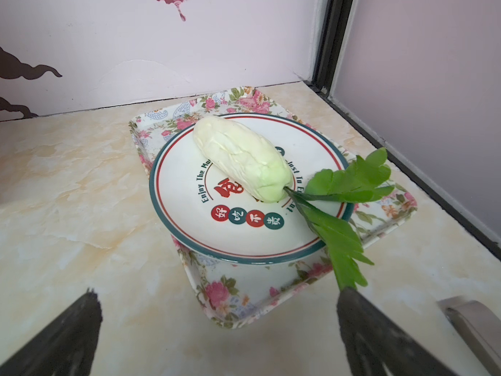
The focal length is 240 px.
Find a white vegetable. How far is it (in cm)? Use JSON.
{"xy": [238, 156], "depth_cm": 24.2}
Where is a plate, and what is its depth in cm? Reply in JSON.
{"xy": [177, 202], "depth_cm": 24.0}
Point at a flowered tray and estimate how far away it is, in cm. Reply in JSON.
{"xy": [241, 287], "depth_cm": 18.9}
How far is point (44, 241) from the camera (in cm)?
23.0
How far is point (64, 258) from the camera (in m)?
0.22
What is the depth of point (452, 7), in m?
0.27
